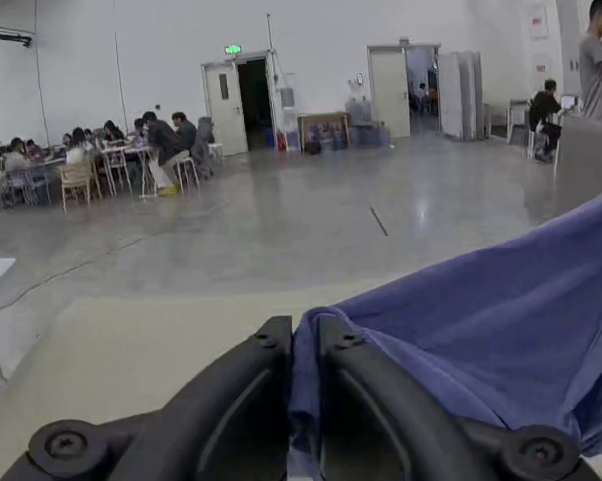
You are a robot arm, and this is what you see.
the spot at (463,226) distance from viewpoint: 8.2 feet
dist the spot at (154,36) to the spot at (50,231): 15.7 feet
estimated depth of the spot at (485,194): 10.3 feet
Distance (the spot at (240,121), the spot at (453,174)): 15.2 feet
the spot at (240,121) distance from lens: 21.7 feet
